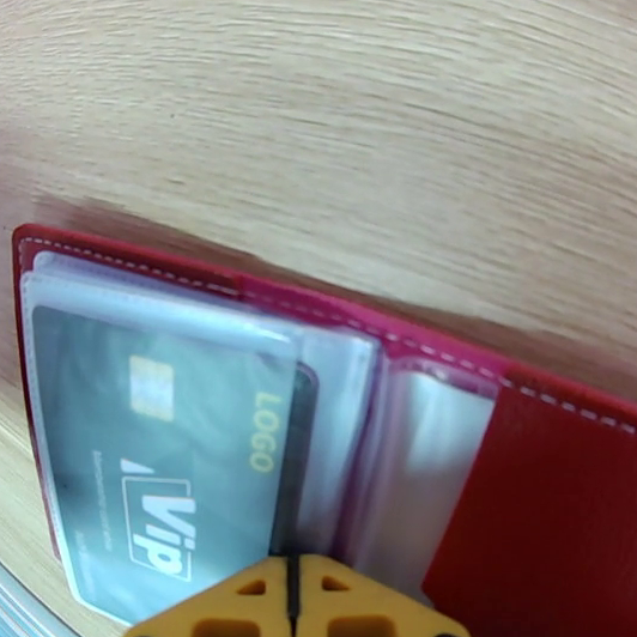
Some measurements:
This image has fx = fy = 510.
If you stood where the camera is, facing the same way, which way, right or left, would you turn your head to look straight at the dark-red card holder seen at column 608, row 515?
Right
Would the dark-red card holder seen at column 608, row 515 appear on the left or right if this photo were shown unmirrored?
Right
If the wrist turned the camera toward the silvery grey credit card seen at column 153, row 443, would it be turning right or left?
Left
